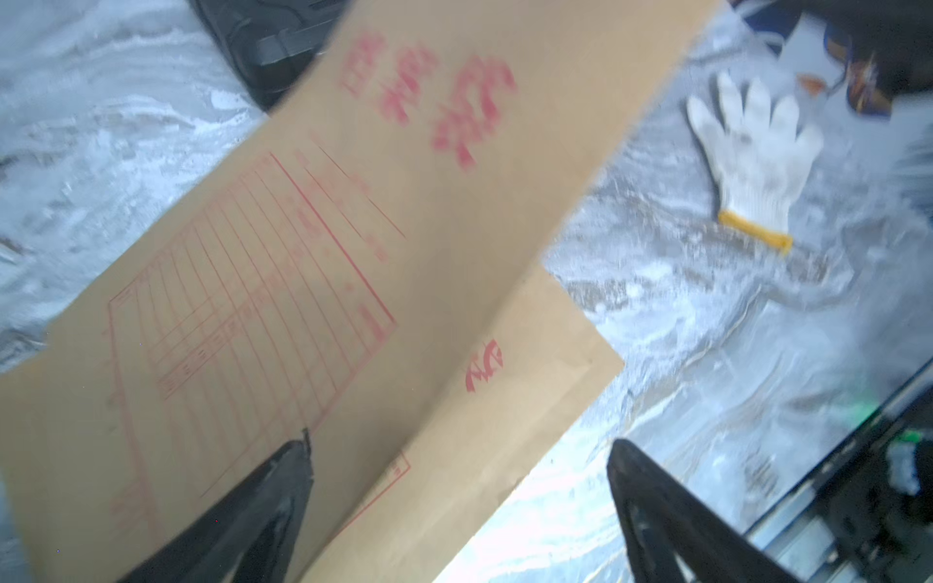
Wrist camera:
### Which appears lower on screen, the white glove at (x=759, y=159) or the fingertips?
The fingertips

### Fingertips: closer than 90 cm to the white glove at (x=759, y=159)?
Yep

